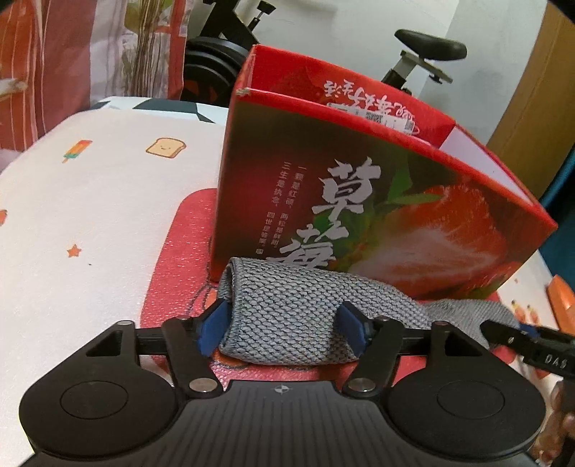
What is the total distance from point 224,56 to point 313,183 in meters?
0.775

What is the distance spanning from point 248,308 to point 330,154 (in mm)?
83

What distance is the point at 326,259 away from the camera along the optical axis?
0.532 ft

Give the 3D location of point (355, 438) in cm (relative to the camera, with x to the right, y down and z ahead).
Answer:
(1.4, 3.9, 4.0)

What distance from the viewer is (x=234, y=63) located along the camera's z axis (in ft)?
2.208

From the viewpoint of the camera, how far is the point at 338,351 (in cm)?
13.8

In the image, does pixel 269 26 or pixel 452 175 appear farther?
pixel 269 26

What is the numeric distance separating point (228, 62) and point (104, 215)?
2.332ft

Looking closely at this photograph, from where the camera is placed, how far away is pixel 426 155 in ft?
0.361

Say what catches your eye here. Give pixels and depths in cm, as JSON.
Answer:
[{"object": "red strawberry box", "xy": [377, 201], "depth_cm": 13.0}, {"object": "rolled grey knit cloth", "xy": [288, 313], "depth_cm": 13.6}]

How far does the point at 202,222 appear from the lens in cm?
21.2

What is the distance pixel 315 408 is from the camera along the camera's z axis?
5.0 cm

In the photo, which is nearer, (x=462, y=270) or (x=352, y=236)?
(x=352, y=236)

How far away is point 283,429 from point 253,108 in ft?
0.335

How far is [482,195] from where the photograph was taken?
128 mm

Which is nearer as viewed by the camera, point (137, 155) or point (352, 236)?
point (352, 236)

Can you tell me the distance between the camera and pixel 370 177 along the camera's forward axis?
119mm

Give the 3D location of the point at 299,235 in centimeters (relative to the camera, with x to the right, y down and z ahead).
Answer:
(0.9, -0.3, 14.5)
